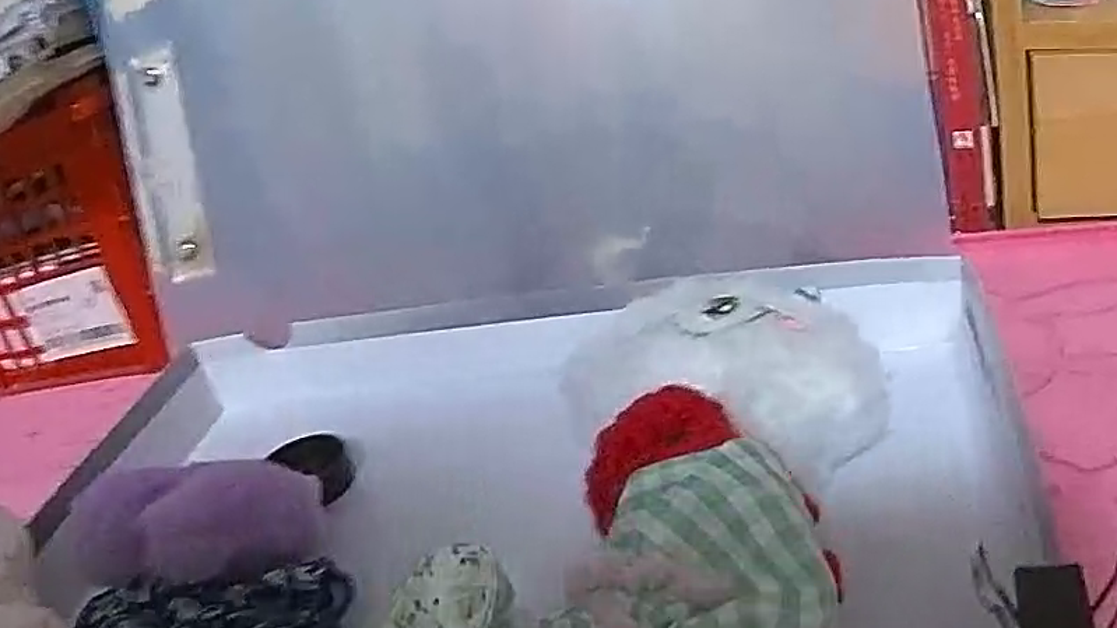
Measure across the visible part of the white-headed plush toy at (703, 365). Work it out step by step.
Real size ≈ 9.4 cm
Opposite edges: (589, 338), (890, 409)
Size in pixels = √((890 − 589)² + (409 − 338)²) = 309 px
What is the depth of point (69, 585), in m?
0.311
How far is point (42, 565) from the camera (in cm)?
30.8
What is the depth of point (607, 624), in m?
0.138
